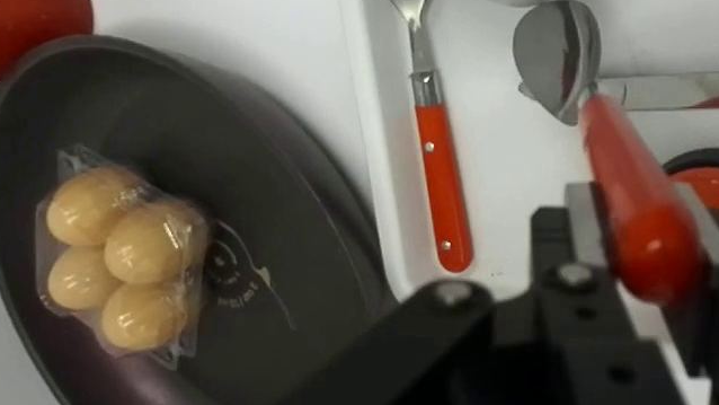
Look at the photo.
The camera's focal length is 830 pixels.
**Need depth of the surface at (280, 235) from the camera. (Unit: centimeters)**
approx. 49.5 cm

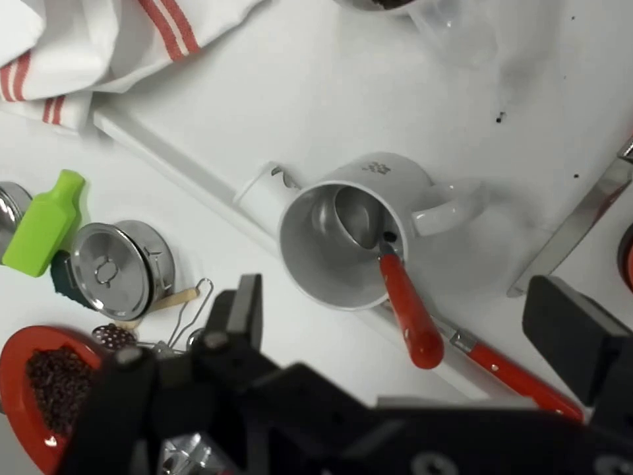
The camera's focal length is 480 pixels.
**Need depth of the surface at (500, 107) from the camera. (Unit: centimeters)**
approx. 32.0 cm

